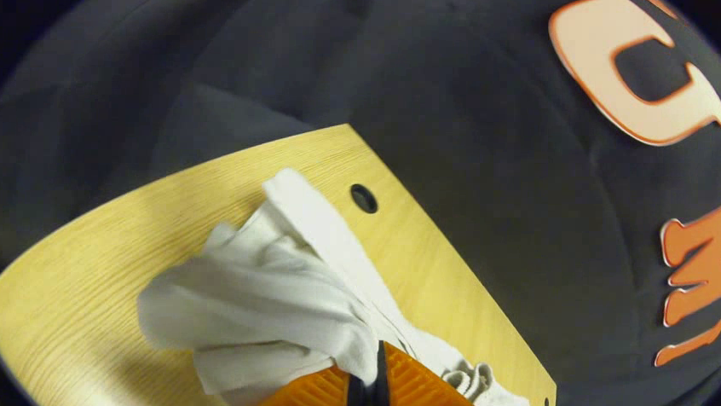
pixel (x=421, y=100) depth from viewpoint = 41.9 centimeters
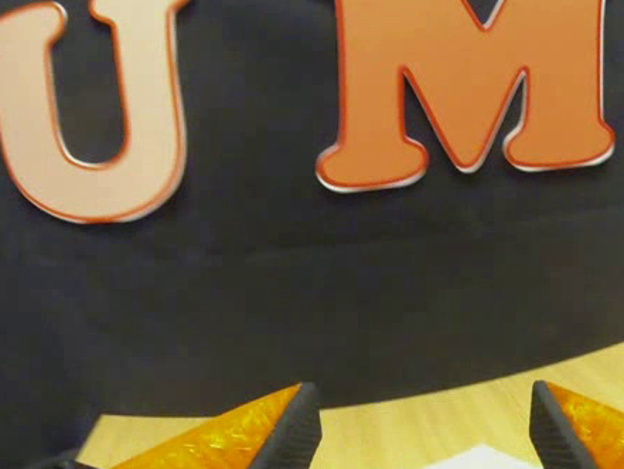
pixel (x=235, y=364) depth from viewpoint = 60.9 centimeters
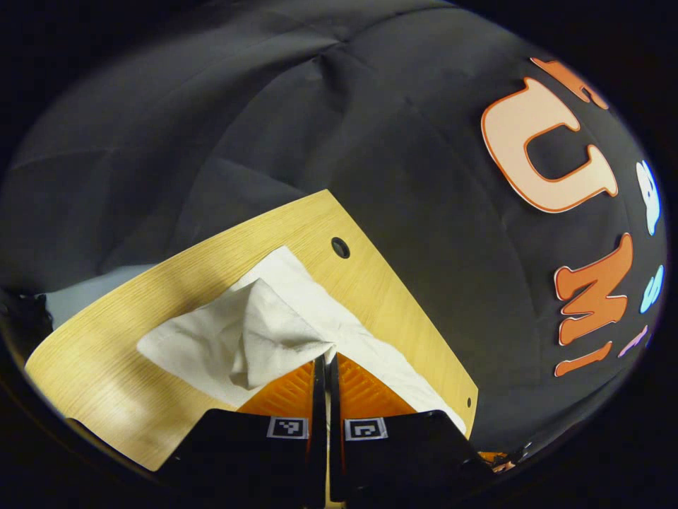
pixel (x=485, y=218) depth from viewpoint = 47.3 centimeters
